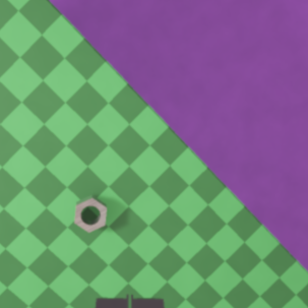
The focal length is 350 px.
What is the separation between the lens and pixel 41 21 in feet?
1.126

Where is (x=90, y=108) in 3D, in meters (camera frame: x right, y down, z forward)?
(-0.066, -0.048, 0.361)

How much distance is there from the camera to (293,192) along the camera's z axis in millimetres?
1105

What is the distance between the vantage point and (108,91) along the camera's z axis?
0.362 meters

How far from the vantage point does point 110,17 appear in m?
0.953

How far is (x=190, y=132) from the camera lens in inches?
40.40

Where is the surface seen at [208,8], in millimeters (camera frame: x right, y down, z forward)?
(148, -401, 1001)

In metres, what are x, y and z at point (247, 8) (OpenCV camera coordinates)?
(0.257, -0.404, 1.022)

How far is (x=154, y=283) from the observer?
0.392 meters

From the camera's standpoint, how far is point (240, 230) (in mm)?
405

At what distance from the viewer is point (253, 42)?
3.395 ft

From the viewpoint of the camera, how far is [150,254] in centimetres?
38.8
